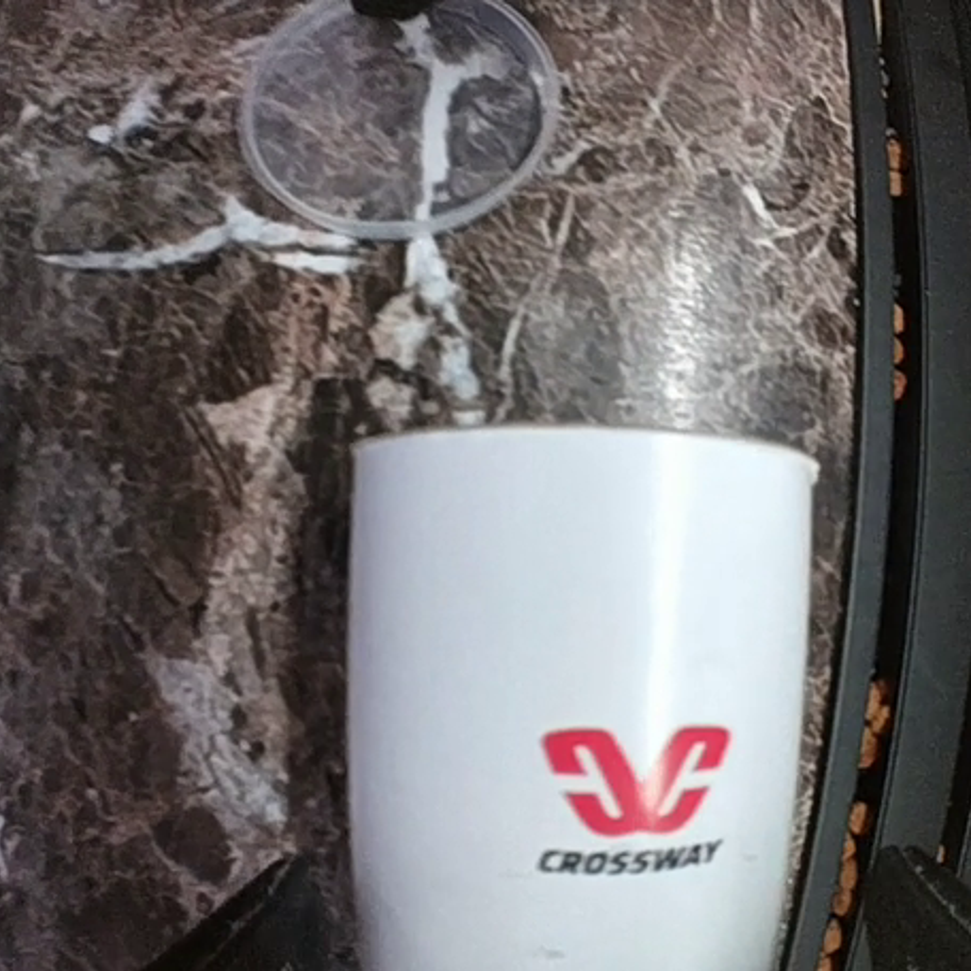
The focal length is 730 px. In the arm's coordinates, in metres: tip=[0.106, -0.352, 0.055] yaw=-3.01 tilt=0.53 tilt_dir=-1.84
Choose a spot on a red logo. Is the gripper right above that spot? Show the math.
Red logo: at (639, 799)
Spot straight below the gripper: (599, 901)
Error right in the picture ≈ 0.000 m
Error up in the picture ≈ 0.022 m
Picture right, in the arm's axes = (cos(yaw), sin(yaw)) = (cos(-3.01), sin(-3.01)) = (-0.991, -0.131)
Picture up, in the arm's axes = (-sin(yaw), cos(yaw)) = (0.131, -0.991)
Move = error right × picture right + error up × picture up = 0.000 × (-0.991, -0.131) + 0.022 × (0.131, -0.991) = (0.003, -0.022) m
New position = tip + move = (0.106, -0.352) + (0.003, -0.022) = (0.109, -0.374) m
Distance to move = √(0.003² + (-0.022)²) = 0.022 m
Lined up (within 0.02 m)? 0.022 ≥ 0.02, so no
